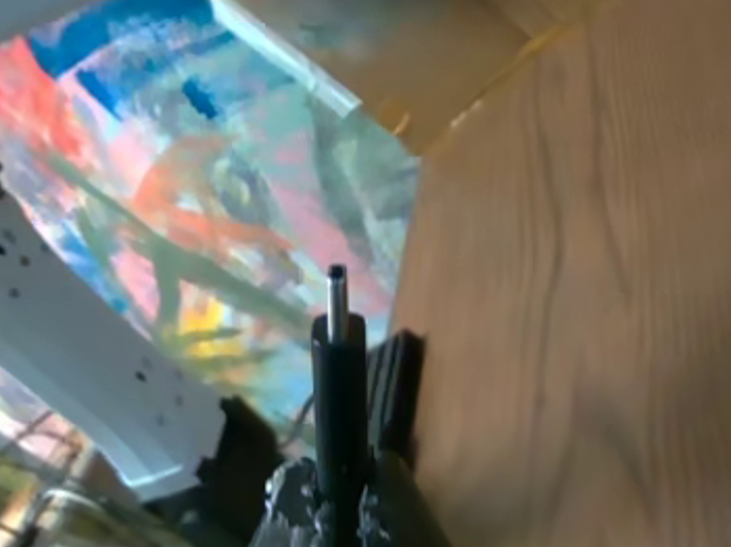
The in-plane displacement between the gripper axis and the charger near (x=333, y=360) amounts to 0 inches right and 1 inch up.
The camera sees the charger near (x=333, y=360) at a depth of 3 inches.
